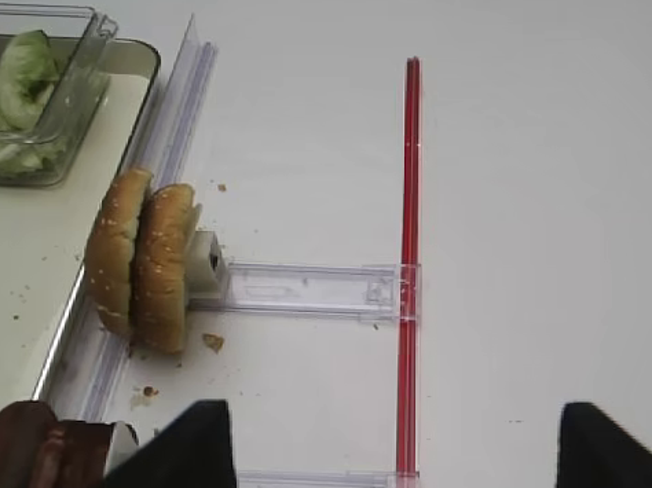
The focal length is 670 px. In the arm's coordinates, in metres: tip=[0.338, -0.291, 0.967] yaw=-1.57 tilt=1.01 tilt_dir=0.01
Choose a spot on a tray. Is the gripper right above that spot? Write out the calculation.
Tray: pixel (18, 237)
Spot straight below the gripper: below the image
Error right in the image: about -0.235 m
Error up in the image: about 0.219 m
Image right, in the arm's axes = (cos(yaw), sin(yaw)) = (cos(-1.57), sin(-1.57)) = (0.001, -1.000)
Image up, in the arm's axes = (-sin(yaw), cos(yaw)) = (1.000, 0.001)
Move = error right * image right + error up * image up = -0.235 * (0.001, -1.000) + 0.219 * (1.000, 0.001) = (0.219, 0.235) m
New position = tip + move = (0.338, -0.291) + (0.219, 0.235) = (0.557, -0.056) m
Distance to move = sqrt(0.219^2 + 0.235^2) = 0.321 m
Lined up (within 0.02 m)? 0.321 >= 0.02, so no
